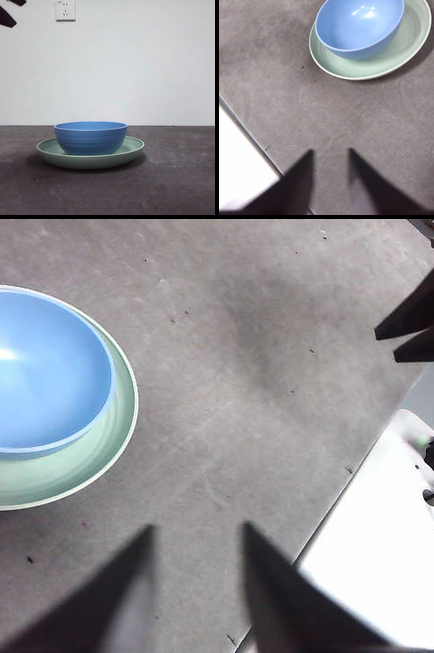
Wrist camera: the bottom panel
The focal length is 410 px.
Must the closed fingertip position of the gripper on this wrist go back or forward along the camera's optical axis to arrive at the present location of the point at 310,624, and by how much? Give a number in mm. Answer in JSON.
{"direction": "back", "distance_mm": 51}

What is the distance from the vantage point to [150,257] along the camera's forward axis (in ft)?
1.554

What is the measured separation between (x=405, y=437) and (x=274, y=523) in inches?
9.18

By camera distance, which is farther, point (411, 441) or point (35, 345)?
point (411, 441)

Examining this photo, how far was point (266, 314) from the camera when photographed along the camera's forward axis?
513 mm

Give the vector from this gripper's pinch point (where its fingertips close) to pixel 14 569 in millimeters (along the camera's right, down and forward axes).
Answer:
(-133, 61, 151)

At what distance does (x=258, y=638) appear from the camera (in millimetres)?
100

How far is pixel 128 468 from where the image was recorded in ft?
1.125

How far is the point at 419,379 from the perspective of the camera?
22.91 inches

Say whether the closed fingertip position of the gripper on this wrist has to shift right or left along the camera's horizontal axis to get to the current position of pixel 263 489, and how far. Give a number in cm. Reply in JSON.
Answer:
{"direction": "right", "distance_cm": 4.8}

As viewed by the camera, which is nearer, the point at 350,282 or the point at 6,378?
the point at 6,378

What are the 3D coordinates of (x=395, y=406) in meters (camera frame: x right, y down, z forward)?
(0.225, -0.037, 0.531)

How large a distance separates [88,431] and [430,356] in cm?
23.0

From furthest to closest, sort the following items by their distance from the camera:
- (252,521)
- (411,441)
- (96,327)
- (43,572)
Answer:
(411,441) > (252,521) > (96,327) > (43,572)

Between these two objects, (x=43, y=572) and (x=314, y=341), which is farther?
(x=314, y=341)

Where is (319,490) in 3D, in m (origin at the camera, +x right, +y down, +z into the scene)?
(0.102, 0.055, 0.416)

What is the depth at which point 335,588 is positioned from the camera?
370 millimetres

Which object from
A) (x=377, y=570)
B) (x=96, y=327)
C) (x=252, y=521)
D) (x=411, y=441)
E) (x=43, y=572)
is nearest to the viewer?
(x=43, y=572)

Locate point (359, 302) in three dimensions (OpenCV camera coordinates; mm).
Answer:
(208, -195, 613)

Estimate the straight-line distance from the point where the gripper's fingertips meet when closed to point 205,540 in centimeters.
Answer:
22.6

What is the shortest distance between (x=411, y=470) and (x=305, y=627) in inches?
18.20

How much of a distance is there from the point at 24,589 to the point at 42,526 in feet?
0.142

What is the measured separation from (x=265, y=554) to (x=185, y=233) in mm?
512

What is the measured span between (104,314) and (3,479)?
208 mm

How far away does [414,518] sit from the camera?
45.0 cm

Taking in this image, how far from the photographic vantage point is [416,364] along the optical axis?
597mm

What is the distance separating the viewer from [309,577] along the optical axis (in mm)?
365
